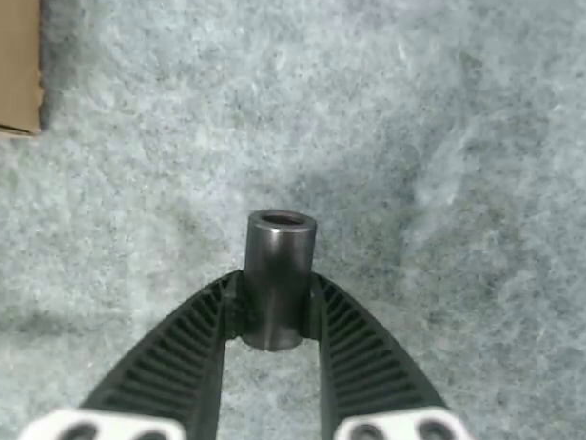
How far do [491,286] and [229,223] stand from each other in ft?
0.281

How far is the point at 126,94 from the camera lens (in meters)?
0.142

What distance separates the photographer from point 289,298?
115 millimetres

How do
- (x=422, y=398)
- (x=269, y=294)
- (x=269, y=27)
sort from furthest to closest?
(x=269, y=27)
(x=269, y=294)
(x=422, y=398)

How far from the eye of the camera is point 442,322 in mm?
136

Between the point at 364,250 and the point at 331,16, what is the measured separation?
7.5 centimetres

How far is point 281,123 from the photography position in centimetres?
13.9

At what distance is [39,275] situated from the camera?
5.75 inches

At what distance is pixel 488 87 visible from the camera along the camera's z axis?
133mm

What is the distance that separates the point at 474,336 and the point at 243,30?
0.123 metres

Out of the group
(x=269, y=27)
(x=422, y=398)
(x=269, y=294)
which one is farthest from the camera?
(x=269, y=27)

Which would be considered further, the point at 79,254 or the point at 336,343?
the point at 79,254

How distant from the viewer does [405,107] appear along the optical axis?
0.135 meters

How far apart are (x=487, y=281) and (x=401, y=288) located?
0.027 meters

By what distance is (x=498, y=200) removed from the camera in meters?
0.133

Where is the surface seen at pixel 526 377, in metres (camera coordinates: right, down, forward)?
(0.073, 0.049, 0.134)

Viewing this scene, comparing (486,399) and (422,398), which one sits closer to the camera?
(422,398)

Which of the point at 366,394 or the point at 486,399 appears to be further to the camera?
the point at 486,399

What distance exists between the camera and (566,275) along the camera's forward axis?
0.132 m

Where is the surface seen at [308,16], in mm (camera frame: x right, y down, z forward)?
(5, -65, 137)

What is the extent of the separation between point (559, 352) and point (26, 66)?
0.618 ft

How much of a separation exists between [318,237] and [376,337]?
0.154ft

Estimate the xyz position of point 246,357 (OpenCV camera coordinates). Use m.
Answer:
(-0.015, 0.045, 0.141)
